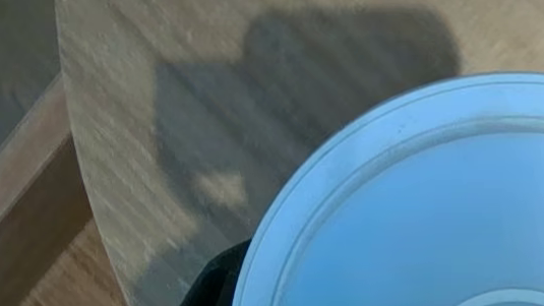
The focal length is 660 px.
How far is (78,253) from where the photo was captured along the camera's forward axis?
0.27m

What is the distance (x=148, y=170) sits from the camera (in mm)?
152

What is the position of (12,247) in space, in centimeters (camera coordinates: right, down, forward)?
(-8.8, 3.3, 23.8)

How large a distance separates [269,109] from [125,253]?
47 millimetres

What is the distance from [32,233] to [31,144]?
4.3 cm

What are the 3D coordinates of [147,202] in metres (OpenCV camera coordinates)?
(-0.027, 0.011, 0.152)

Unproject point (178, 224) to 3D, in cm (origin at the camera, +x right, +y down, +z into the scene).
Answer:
(-2.0, 1.6, 15.0)

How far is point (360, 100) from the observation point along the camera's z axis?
0.14 metres

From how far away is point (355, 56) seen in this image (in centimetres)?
14.1

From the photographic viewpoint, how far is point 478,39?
0.442ft

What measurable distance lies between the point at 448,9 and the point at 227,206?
0.06 meters

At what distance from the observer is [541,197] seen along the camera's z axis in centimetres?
7.3

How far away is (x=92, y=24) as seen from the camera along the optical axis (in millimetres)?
155

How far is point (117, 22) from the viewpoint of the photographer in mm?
153

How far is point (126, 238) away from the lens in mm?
153
